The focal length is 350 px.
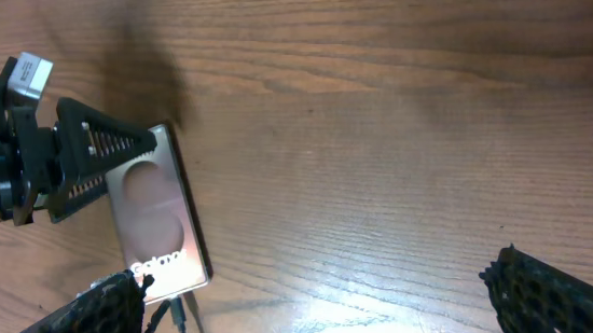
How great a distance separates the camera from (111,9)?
0.41m

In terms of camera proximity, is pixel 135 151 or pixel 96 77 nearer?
pixel 135 151

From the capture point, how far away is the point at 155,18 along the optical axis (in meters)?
0.38

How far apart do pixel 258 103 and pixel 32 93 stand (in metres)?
0.18

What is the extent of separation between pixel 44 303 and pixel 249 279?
0.28 meters

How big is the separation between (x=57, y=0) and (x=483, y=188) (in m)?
0.53

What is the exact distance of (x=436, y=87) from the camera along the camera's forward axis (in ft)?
0.87

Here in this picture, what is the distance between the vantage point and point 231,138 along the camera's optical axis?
1.090 feet

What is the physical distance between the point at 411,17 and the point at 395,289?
0.21m

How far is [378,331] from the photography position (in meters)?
0.27

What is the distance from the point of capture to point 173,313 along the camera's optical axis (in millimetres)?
339

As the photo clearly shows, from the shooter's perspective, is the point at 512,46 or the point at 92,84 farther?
the point at 92,84

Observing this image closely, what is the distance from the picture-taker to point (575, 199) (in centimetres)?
22.8

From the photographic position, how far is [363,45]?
29.0 centimetres

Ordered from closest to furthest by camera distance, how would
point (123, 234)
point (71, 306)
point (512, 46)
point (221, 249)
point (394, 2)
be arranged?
point (71, 306) < point (512, 46) < point (394, 2) < point (221, 249) < point (123, 234)

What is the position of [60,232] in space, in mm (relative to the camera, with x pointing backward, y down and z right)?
(-412, 77, -275)

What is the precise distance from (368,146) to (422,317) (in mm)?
137

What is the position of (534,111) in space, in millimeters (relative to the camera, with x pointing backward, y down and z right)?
(-240, -39, 167)

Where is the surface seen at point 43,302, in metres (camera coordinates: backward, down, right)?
(-0.416, 0.160, -0.298)

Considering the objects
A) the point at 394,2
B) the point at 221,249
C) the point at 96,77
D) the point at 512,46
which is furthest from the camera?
the point at 96,77

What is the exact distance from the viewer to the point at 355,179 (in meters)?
0.29

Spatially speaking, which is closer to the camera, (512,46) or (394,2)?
(512,46)

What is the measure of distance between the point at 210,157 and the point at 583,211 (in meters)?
0.30
